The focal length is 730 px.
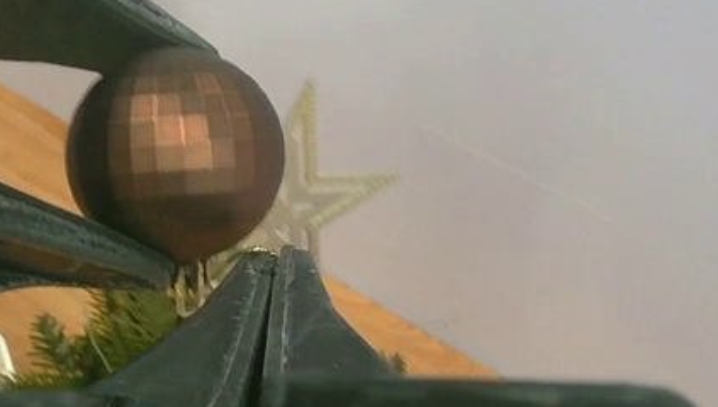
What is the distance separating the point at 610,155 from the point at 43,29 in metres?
0.506

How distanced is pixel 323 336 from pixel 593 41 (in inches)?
19.63

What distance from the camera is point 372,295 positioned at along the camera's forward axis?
79.5 centimetres

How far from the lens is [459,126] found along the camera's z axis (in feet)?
2.070

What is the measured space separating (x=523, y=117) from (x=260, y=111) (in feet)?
1.564

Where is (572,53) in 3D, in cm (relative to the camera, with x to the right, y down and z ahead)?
(15.8, -11.2, 55.4)

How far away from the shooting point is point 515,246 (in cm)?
67.7

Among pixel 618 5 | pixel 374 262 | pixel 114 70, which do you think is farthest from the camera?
pixel 374 262

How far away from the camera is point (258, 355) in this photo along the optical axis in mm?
91

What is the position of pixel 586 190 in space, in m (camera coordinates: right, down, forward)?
(0.185, -0.011, 0.614)

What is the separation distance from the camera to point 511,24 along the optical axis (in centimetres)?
56.1

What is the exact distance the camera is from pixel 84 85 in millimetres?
815

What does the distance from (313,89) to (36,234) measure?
1.836 ft

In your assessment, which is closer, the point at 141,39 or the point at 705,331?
the point at 141,39

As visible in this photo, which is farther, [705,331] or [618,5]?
[705,331]

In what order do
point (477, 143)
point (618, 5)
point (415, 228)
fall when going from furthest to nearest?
point (415, 228) > point (477, 143) > point (618, 5)

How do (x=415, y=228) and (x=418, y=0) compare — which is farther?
(x=415, y=228)

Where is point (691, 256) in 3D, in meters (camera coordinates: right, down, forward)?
(0.265, 0.042, 0.608)

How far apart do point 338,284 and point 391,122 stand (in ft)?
0.724

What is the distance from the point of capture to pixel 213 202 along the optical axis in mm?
144

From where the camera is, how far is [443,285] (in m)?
0.742

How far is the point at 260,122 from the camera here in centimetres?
15.1

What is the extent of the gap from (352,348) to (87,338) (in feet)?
0.800
